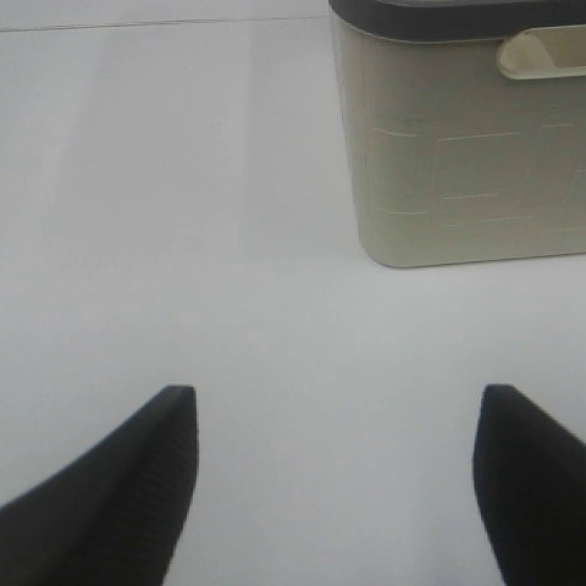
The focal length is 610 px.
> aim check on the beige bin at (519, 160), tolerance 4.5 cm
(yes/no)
No
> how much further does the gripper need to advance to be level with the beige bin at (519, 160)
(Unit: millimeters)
249
